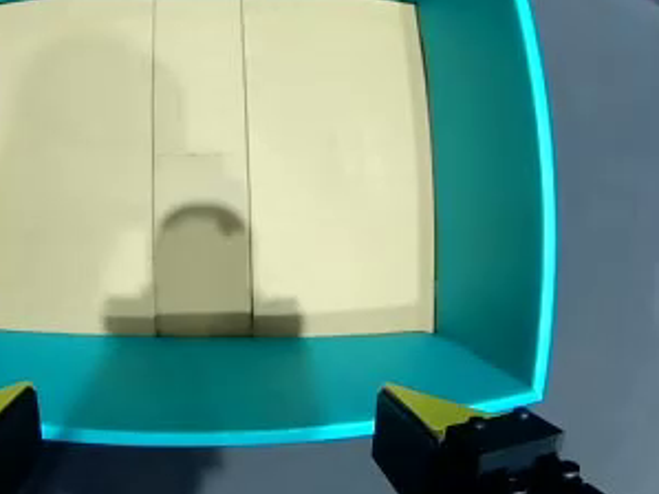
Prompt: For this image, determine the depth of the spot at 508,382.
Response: ~25.5 centimeters

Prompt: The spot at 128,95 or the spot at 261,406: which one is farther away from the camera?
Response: The spot at 128,95

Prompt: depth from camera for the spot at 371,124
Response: ~34.4 centimeters

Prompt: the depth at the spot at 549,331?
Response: ~23.9 centimeters

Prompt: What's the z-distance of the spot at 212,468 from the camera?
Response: ~33.6 centimeters

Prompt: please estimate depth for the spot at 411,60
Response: ~34.9 centimeters

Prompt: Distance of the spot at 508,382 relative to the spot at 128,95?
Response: ~31.4 centimeters

